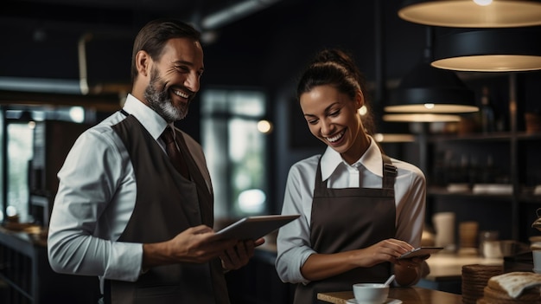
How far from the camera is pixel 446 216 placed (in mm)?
5973

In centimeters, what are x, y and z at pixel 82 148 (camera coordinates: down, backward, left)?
(-1, -233, 59)

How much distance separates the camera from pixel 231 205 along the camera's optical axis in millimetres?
11180

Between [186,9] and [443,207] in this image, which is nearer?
[443,207]

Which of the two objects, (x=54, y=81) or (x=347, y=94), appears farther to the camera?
(x=54, y=81)

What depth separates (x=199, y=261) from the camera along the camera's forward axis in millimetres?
2283

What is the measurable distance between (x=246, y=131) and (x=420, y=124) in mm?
4485

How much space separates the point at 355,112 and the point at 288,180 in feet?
1.29

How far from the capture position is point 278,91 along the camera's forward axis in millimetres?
10984

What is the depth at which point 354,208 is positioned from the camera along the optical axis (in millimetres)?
2859

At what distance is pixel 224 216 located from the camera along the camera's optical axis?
10.9 metres

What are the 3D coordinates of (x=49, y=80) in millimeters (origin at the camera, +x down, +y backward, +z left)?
(-960, -10062, 2992)

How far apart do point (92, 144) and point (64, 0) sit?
8128 mm

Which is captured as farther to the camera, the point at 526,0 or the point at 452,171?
the point at 452,171

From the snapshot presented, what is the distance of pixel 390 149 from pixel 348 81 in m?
5.17

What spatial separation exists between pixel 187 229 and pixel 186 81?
535mm

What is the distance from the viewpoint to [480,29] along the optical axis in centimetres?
245

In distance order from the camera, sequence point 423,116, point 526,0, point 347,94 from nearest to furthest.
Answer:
1. point 526,0
2. point 347,94
3. point 423,116

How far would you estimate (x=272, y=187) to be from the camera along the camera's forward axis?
1119cm

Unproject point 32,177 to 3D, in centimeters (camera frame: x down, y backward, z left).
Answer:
(23, -657, 211)

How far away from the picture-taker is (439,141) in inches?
289

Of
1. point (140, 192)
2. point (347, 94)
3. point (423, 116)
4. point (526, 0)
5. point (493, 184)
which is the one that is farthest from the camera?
point (493, 184)

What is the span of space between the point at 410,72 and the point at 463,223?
116 inches
